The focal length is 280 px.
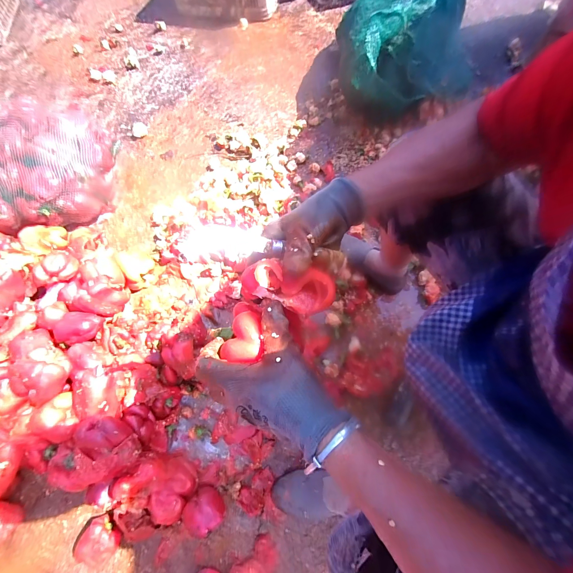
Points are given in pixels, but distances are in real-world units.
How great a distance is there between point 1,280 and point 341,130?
3.898 ft

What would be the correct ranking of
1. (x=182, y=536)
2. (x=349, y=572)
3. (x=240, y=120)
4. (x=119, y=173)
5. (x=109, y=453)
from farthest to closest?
(x=240, y=120) → (x=119, y=173) → (x=182, y=536) → (x=109, y=453) → (x=349, y=572)

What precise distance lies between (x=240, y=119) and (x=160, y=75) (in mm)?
497

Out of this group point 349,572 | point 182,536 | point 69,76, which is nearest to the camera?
point 349,572

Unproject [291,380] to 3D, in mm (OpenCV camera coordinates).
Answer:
(4, 82, 240)

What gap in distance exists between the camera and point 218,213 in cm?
84.0

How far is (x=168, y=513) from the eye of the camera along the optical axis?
22.45 inches

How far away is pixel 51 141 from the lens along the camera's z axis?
0.824m

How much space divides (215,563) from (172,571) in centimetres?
9.8

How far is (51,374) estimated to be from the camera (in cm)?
56.0

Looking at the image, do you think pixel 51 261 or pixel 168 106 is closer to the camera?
pixel 51 261

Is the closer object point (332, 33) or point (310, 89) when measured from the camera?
point (310, 89)

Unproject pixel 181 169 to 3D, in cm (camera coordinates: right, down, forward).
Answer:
(-39.0, -43.5, 103.3)

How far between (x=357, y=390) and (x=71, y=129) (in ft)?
3.661

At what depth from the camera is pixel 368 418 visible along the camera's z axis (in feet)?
2.205

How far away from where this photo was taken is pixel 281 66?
1272mm

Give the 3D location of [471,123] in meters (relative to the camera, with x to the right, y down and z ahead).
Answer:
(0.202, -0.177, 0.302)

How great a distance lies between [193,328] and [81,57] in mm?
1598

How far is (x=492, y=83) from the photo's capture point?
109.5cm

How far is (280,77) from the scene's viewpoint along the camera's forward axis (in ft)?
4.086

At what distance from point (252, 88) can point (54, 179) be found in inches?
34.96

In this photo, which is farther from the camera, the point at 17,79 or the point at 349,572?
the point at 17,79

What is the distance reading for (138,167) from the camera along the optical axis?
105.0cm
